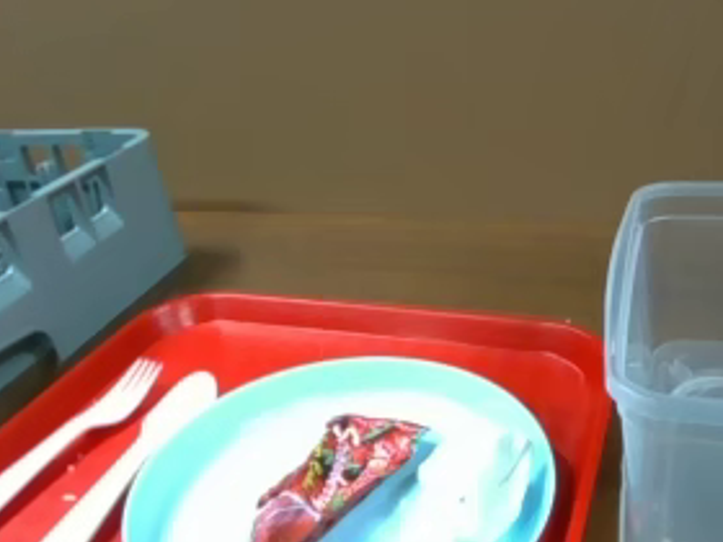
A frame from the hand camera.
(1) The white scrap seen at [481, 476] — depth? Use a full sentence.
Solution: Seen from the camera, the white scrap seen at [481, 476] lies at a depth of 37.4 cm.
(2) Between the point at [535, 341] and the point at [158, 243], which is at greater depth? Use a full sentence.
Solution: Between the point at [535, 341] and the point at [158, 243], the more distant from the lens is the point at [158, 243].
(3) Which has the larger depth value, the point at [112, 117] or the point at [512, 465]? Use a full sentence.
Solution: Depth comparison of the point at [112, 117] and the point at [512, 465]: the farther is the point at [112, 117].
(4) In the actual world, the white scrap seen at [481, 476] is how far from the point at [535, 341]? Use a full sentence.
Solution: The point at [535, 341] lies at a distance from the white scrap seen at [481, 476] of about 11.4 cm.
